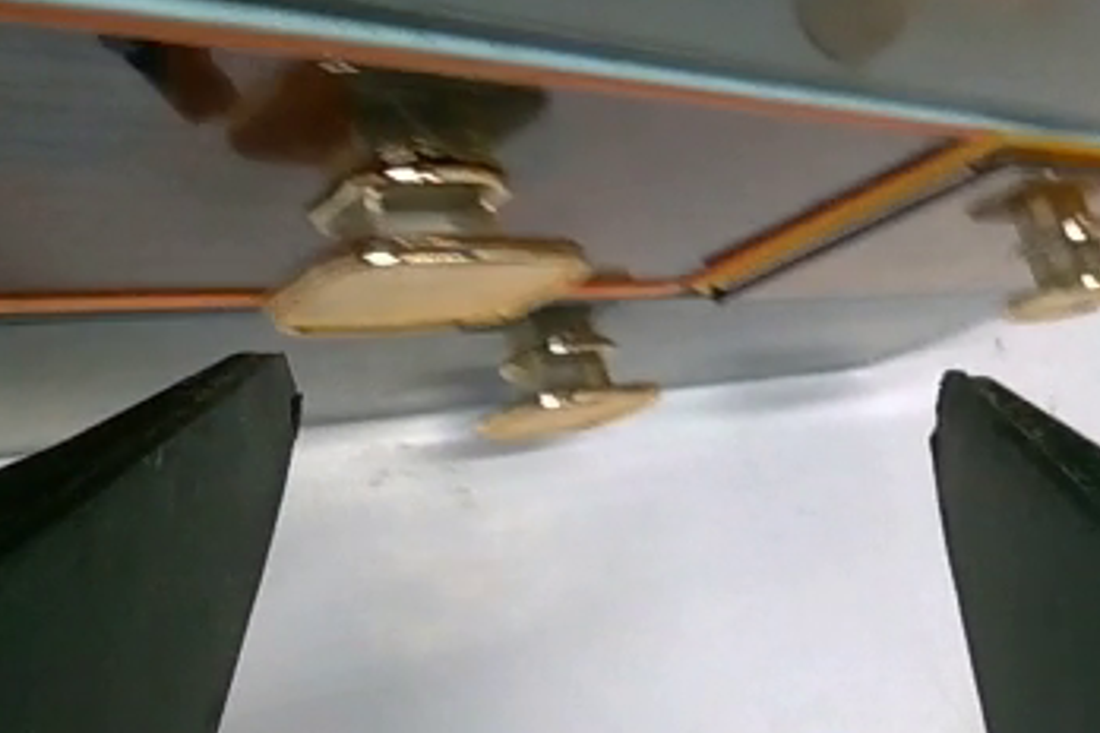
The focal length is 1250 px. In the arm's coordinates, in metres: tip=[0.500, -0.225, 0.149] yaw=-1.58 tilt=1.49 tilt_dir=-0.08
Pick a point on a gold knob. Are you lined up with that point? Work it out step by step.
Gold knob: pixel (421, 282)
Spot straight below the gripper: (160, 635)
Offset right in the image ≈ -0.021 m (measured in the arm's xy plane; from this camera angle, the point appears right of the landing spot)
Offset up in the image ≈ 0.012 m
Image right, in the arm's axes = (cos(yaw), sin(yaw)) = (cos(-1.58), sin(-1.58)) = (-0.009, -1.000)
Image up, in the arm's axes = (-sin(yaw), cos(yaw)) = (1.000, -0.009)
Move = offset right · image right + offset up · image up = -0.021 · (-0.009, -1.000) + 0.012 · (1.000, -0.009) = (0.012, 0.021) m
Target = tip + move = (0.500, -0.225) + (0.012, 0.021) = (0.512, -0.204) m
Length of the move = √(0.012² + 0.021²) = 0.024 m
Lined up (within 0.02 m)? 0.024 ≥ 0.02, so no
